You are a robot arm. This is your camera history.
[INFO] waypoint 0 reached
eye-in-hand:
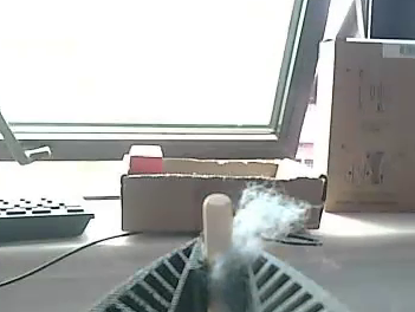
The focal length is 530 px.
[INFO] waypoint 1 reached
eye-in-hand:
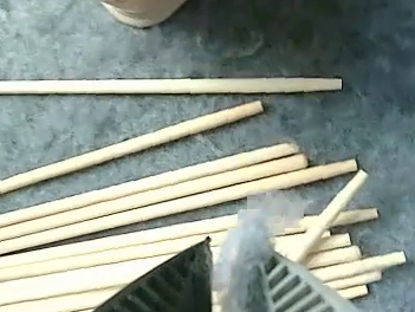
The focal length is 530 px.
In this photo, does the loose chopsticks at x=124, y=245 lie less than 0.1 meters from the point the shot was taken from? No.
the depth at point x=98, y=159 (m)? 0.225 meters.
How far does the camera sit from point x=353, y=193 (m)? 0.200 meters.
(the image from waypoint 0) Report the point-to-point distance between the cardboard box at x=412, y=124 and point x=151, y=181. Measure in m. 0.283 meters.
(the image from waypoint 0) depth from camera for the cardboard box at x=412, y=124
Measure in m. 0.548 meters.
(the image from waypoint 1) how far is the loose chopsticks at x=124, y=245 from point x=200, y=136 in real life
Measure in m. 0.056 meters.
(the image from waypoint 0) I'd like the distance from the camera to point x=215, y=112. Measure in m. 0.843 meters.
